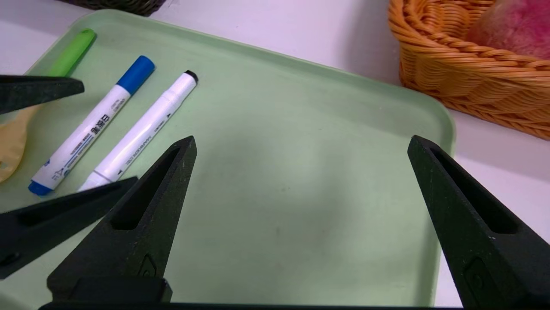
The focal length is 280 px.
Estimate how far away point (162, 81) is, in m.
0.27
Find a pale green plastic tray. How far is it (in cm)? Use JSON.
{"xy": [306, 229], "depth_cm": 21.2}
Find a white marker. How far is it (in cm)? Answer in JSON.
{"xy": [115, 162], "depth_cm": 21.5}
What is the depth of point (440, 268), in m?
0.20
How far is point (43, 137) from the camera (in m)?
0.24
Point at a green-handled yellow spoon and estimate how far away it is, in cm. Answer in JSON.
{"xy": [12, 129], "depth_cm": 23.1}
